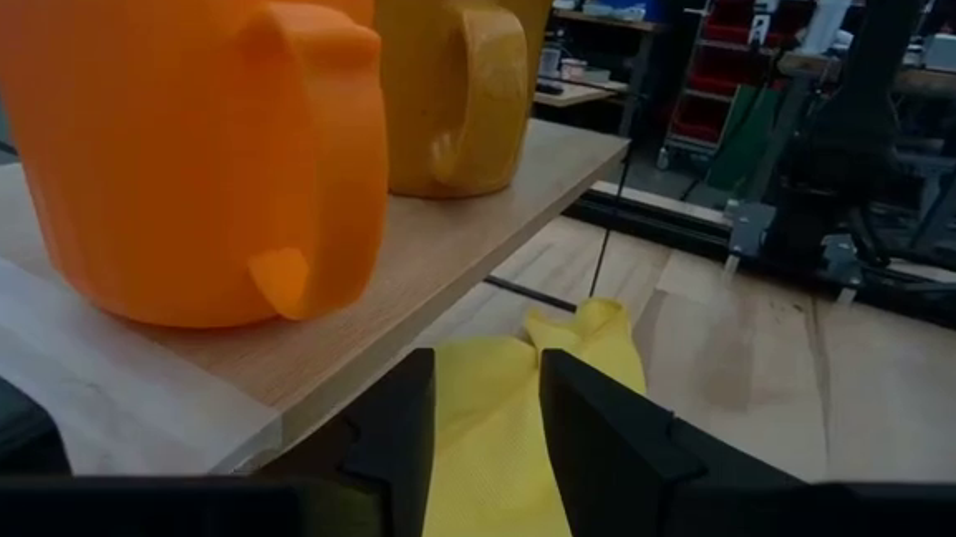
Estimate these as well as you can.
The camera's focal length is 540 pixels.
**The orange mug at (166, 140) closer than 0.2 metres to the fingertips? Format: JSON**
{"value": true}

